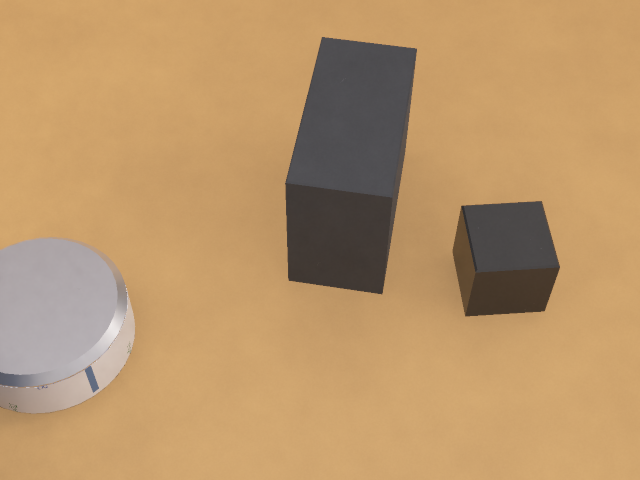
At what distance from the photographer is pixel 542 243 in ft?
1.588

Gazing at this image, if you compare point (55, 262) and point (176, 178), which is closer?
point (55, 262)

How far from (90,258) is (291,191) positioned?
0.107m

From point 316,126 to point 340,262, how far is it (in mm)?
71

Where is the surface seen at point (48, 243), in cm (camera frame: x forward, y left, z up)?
(49.0, 13.5, -0.2)

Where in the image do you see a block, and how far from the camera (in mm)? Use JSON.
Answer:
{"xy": [504, 258], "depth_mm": 478}

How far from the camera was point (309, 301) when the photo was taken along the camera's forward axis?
51.2cm

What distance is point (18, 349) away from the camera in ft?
1.487

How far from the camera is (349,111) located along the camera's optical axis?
48.1cm

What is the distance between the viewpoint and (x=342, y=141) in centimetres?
46.9

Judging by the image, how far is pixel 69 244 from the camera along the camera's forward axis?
489mm

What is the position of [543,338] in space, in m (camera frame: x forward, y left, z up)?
(0.500, -0.113, -0.050)

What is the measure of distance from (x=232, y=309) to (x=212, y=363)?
33 millimetres

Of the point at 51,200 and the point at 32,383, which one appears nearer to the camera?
the point at 32,383

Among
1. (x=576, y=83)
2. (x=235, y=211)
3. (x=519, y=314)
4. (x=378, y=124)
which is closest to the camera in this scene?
(x=378, y=124)

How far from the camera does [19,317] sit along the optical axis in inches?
18.25

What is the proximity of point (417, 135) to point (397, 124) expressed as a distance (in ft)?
0.356

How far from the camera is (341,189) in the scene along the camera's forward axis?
1.484 feet
